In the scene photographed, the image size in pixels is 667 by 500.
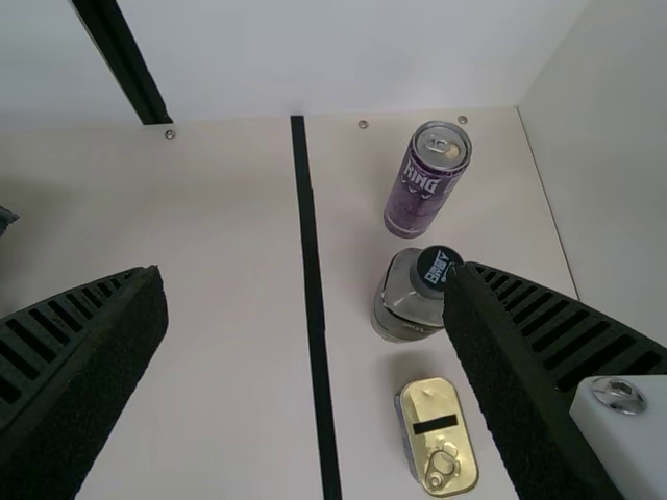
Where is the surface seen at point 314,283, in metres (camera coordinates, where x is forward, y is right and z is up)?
(0.468, -0.023, -0.039)

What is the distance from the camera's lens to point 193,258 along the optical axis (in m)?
0.472

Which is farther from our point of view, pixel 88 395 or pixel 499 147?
pixel 499 147

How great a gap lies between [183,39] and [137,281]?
411 millimetres

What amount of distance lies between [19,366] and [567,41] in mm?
577

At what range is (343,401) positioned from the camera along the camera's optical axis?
42.3 centimetres

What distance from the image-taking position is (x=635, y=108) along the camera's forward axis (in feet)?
1.268

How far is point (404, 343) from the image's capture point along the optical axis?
0.448 m

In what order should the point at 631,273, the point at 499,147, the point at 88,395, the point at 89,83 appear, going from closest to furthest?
the point at 88,395, the point at 631,273, the point at 89,83, the point at 499,147

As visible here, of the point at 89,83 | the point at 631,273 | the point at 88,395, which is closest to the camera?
the point at 88,395

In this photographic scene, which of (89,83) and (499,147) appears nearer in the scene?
(89,83)

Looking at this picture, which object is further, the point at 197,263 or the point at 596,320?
the point at 197,263

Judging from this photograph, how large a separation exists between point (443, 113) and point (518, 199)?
0.158 metres

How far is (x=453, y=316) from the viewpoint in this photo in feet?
0.359

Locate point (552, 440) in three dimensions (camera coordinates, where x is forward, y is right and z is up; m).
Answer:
(0.061, 0.033, -0.029)

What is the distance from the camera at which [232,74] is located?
0.476 metres

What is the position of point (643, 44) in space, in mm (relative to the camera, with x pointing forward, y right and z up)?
(373, 285, 189)

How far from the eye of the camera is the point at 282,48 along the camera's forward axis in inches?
17.69

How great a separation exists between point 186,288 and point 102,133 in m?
0.246

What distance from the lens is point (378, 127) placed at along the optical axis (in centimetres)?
55.3

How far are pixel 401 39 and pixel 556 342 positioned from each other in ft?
1.488

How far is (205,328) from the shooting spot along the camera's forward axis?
44.4 centimetres

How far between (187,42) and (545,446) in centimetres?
48.1
